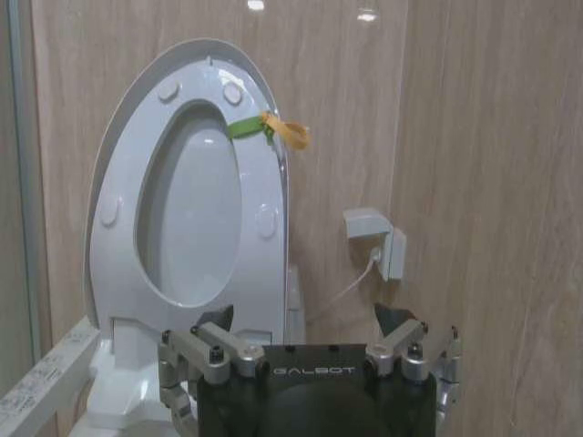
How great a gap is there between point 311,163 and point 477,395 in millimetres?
583

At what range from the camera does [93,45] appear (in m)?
0.86

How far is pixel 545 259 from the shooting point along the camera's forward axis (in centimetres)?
36.5

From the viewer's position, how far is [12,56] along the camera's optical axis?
82.6 centimetres

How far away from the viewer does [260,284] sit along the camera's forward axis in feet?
1.71

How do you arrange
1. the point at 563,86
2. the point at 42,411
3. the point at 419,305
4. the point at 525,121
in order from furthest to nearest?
1. the point at 419,305
2. the point at 42,411
3. the point at 525,121
4. the point at 563,86

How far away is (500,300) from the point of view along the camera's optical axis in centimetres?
44.1

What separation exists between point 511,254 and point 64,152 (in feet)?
3.76

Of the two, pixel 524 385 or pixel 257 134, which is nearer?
pixel 524 385

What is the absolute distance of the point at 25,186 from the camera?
0.88 metres

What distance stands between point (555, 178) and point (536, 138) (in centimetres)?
5.5

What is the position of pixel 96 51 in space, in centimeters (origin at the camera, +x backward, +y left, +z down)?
(-86.1, 59.4, -38.5)

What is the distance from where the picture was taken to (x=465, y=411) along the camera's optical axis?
0.51 metres

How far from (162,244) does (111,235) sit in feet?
0.30

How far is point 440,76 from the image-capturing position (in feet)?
2.21

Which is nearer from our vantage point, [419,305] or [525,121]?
[525,121]

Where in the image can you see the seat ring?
(188, 214)

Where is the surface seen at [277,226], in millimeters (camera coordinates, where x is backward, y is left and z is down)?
(-520, 32, 3)
